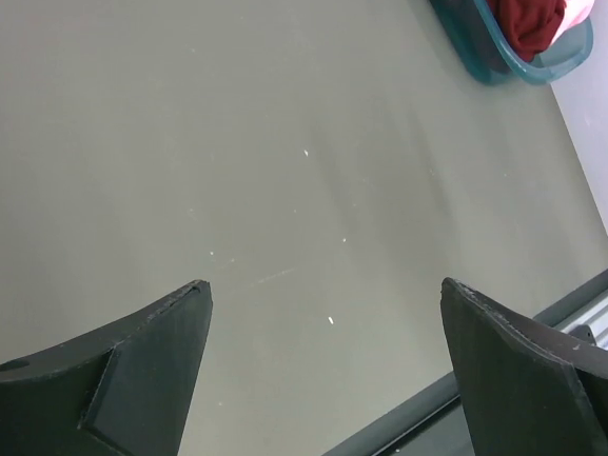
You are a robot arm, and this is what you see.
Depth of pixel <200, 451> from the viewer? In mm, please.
~363 millimeters
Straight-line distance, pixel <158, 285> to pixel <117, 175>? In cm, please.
~10.7 centimeters
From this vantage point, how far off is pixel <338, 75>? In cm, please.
~50.6 centimeters
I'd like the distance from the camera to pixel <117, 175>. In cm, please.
~37.8 centimeters
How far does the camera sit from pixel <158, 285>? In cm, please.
~37.4 centimeters
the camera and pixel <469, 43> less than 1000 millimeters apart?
yes
